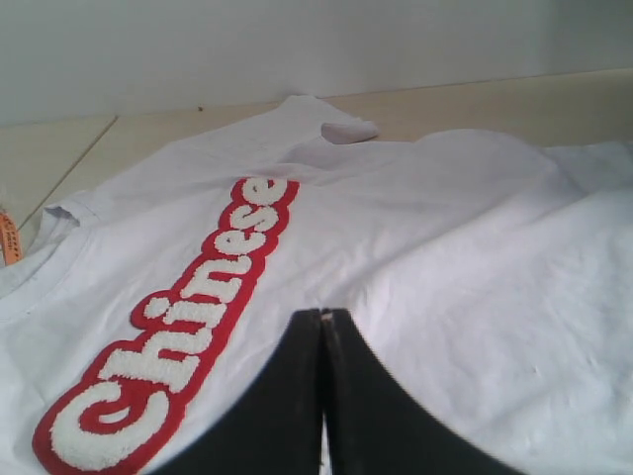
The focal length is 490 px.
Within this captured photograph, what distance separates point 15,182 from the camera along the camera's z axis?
557 mm

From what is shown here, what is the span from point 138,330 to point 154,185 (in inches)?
7.82

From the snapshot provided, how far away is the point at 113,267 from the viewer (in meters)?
0.39

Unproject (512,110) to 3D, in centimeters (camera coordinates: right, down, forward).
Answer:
(22.8, -12.1, 56.6)

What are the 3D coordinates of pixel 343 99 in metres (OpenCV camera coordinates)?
(0.039, -0.156, 0.653)

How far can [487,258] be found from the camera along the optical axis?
34.2 cm

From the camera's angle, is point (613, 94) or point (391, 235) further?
point (613, 94)

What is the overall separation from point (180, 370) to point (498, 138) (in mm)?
378

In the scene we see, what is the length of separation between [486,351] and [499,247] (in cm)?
9.4

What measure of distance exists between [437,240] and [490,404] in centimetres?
12.4

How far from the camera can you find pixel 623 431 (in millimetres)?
246

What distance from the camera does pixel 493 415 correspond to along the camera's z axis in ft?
0.84

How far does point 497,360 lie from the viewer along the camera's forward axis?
0.908 feet

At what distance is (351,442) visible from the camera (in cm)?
6.5

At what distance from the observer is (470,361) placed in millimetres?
279

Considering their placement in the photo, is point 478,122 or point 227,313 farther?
point 478,122

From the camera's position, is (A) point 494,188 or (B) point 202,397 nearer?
(B) point 202,397

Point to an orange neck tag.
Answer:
(10, 237)
